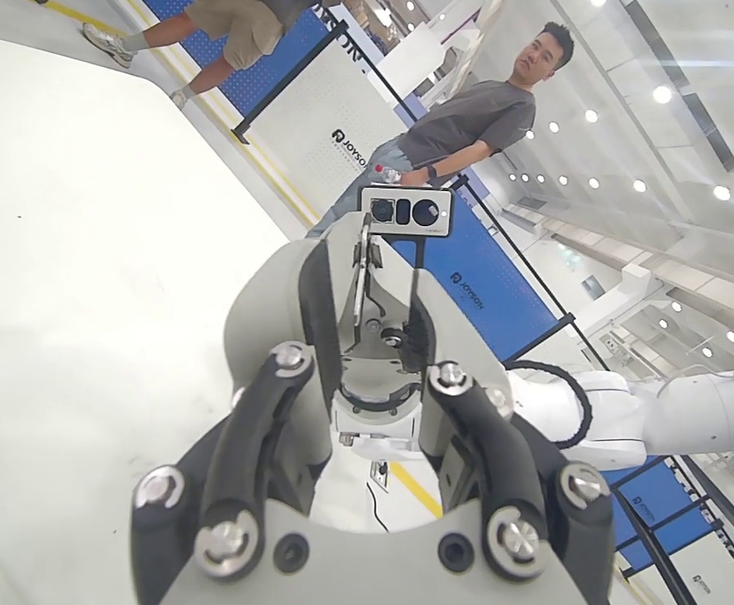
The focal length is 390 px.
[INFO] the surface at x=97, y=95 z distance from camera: 445mm
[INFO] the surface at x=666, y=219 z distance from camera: 5055mm
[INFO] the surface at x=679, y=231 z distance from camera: 4936mm
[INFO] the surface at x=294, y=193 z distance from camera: 3194mm
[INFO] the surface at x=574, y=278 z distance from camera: 5583mm
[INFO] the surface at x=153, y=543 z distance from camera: 68mm
